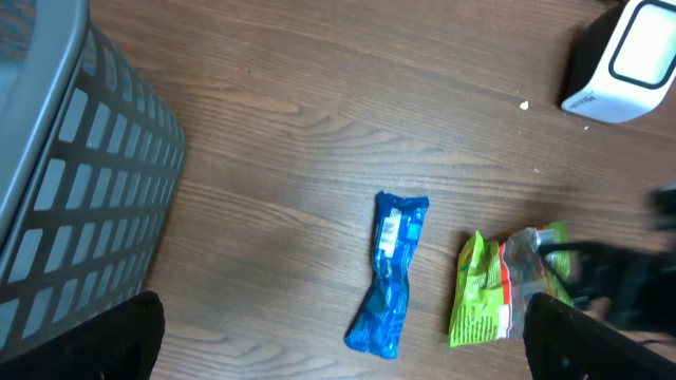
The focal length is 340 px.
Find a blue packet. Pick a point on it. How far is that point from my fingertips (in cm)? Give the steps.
Where the fingertips would meet: pixel (336, 312), depth ≈ 9.5 cm
Blue packet: pixel (374, 333), depth ≈ 38.2 cm
Ahead = object depth - fingertip depth = 38.2 - 9.5 = 28.7 cm
Right of the fingertips ≈ 4.0 cm
Down from the fingertips ≈ 12.5 cm
Distance = √(ahead² + right² + down²) = √(28.7² + 4.0² + 12.5²) = 31.6 cm
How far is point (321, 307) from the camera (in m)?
0.407
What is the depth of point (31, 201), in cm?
15.5
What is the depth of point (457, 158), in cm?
42.9
